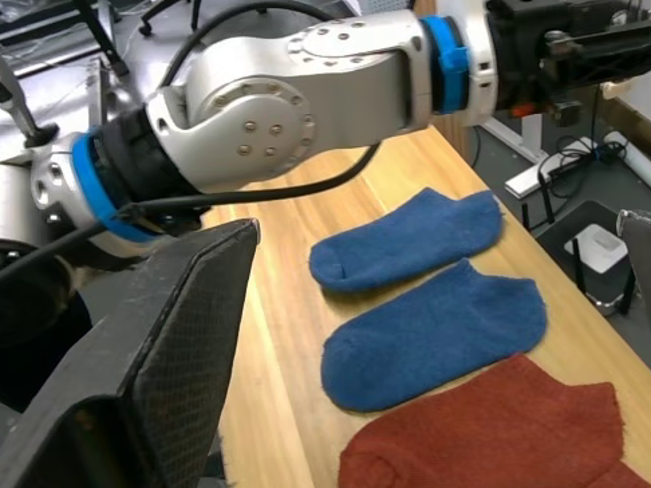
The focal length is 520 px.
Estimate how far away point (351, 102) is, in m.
0.25
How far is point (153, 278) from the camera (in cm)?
7.3
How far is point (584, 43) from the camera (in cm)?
26.0
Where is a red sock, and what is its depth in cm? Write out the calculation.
Pixel: (516, 433)
Edges: (366, 427), (622, 427)
Size in pixels = 622 - 366 = 256 px
Actual size ≈ 16.6 cm
Depth = focal length × actual size / size in pixels = 520 × 16.6 / 256 = 33.7 cm
